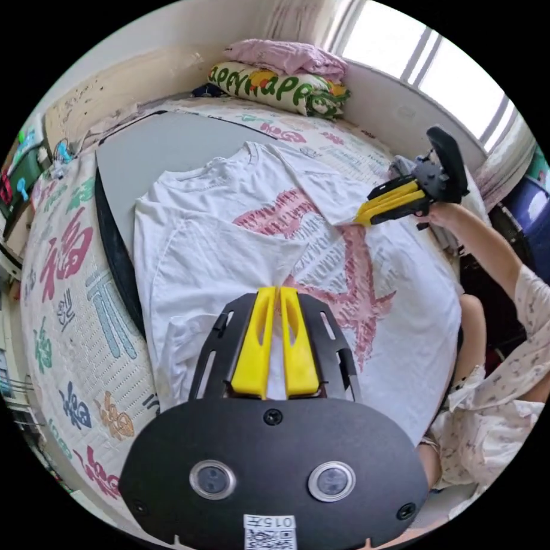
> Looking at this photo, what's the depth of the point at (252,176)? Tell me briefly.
I'd say 13.7 inches.
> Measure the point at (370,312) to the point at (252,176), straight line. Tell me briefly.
Around 14.8 inches.
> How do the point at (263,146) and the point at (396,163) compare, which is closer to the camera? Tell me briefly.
I'd say the point at (263,146).
